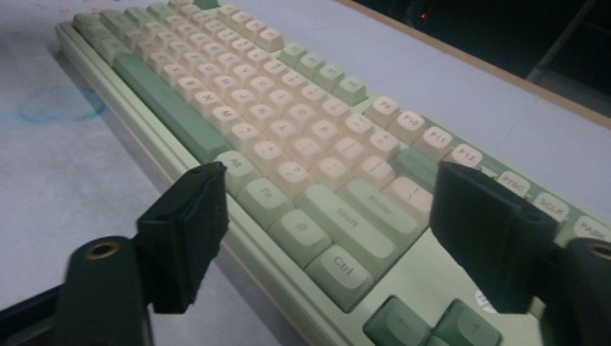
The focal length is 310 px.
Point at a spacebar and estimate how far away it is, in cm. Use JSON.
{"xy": [202, 140], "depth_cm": 16.0}
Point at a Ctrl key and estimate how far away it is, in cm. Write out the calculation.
Location: (342, 277)
Opposite edges: (319, 255), (361, 296)
Size in the image = sqrt((361 - 319)^2 + (296 - 255)^2) = 59 px
True size ≈ 2.2 cm
Distance = focal length * true size / size in the image = 310 * 2.2 / 59 = 11.6 cm
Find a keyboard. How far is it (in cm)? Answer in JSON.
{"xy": [224, 94], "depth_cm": 19.4}
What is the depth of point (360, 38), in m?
0.377
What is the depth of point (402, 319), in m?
0.110
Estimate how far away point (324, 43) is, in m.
0.347
